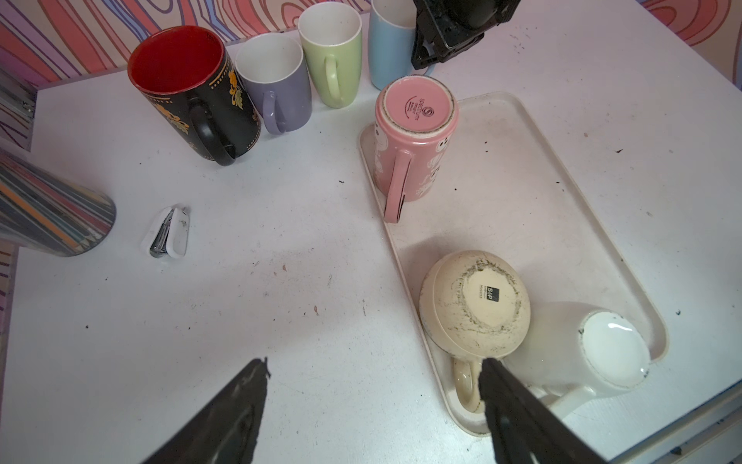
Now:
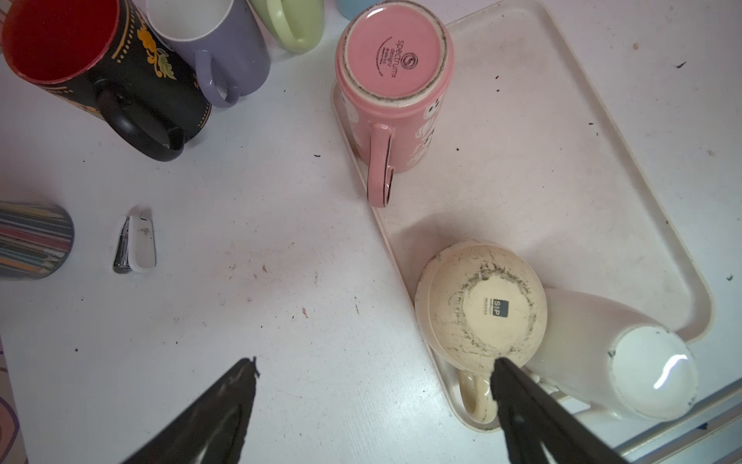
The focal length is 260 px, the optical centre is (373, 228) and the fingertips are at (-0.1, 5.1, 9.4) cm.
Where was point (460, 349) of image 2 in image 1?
[460, 327]
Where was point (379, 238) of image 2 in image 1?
[388, 251]
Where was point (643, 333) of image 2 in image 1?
[604, 318]
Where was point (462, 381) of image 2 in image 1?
[458, 381]
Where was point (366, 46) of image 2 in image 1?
[398, 98]
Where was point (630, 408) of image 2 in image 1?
[600, 377]
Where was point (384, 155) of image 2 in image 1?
[403, 176]
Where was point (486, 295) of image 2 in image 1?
[481, 283]
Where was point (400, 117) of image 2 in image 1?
[420, 145]
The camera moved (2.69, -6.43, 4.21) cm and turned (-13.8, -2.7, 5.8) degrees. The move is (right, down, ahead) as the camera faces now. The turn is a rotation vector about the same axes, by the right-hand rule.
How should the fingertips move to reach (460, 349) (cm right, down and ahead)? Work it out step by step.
Match in image 1: (460, 327)
Lens distortion: small
Corrected for the turn = (460, 327) rotated by (13.8, 2.7, -5.8) degrees = (475, 252)
Disparity in y = 252 − 349 = -97 px
Pixels from centre = 252 − 228 = 24 px
Depth = (focal length × move down − pixels from centre × move ahead) / disparity = (260 × (-6.43) − 24 × 4.21) / (-97) = (-1671.8 − 101.04) / (-97) = -1772.84 / (-97) = 18.3 cm
Right of the camera ≈ 6.1 cm
Down from the camera ≈ 8.0 cm
Offset = (right, down, depth) − fingertips = (6.1, 8.0, 18.3) − (-0.1, 5.1, 9.4) = (6.2, 2.9, 8.9) cm
Is that point where the fingertips would close? no
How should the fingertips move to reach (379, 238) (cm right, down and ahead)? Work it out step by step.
Match in image 1: (388, 251)
Lens distortion: small
Corrected for the turn = (388, 251) rotated by (13.8, 2.7, -5.8) degrees = (400, 186)
Disparity in y = 186 − 238 = -52 px
Pixels from centre = 186 − 228 = -42 px
Depth = (focal length × move down − pixels from centre × move ahead) / disparity = (260 × (-6.43) − (-42) × 4.21) / (-52) = (-1671.8 − (-176.82)) / (-52) = -1494.98 / (-52) = 28.7 cm
Right of the camera = (x − centre x) × depth / focal length = (379 − 373) × 28.7 / 260 = 0.7 cm
Down from the camera = (y − centre y) × depth / focal length = (238 − 228) × 28.7 / 260 = 1.1 cm
Offset = (right, down, depth) − fingertips = (0.7, 1.1, 28.7) − (-0.1, 5.1, 9.4) = (0.8, -4.0, 19.3) cm
Is that point where the fingertips would close? no
